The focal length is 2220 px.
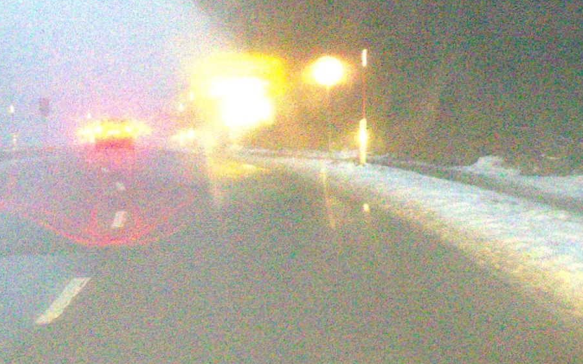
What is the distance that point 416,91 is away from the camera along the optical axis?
1893 inches

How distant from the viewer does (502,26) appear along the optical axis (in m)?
51.3

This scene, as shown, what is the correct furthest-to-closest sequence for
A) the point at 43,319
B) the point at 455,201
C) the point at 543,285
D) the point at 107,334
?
the point at 455,201, the point at 543,285, the point at 43,319, the point at 107,334

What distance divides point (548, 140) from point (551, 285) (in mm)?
25714

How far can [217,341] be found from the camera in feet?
47.8

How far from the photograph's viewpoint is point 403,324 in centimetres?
1529

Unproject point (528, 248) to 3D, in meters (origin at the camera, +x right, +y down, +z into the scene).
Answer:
(2.25, 0.62, 21.15)

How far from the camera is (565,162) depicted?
132 feet

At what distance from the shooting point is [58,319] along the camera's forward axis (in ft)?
52.4

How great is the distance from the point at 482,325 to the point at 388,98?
33037 millimetres

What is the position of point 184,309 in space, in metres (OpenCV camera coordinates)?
(-0.80, 0.95, 16.73)

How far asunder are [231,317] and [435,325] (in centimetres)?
194

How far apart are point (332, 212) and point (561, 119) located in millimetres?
5488

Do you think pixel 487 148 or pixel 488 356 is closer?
pixel 488 356

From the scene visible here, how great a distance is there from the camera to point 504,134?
150 feet

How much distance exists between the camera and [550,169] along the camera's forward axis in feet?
137

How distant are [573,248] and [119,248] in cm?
504

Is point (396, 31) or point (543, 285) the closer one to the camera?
point (543, 285)

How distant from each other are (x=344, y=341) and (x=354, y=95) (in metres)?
33.9

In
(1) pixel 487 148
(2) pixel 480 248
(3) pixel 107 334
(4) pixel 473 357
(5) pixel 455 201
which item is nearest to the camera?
(4) pixel 473 357

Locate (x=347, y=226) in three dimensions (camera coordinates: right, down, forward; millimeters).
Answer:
(1196, 963, 48197)

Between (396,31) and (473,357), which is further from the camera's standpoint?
(396,31)

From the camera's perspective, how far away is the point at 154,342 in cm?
1435
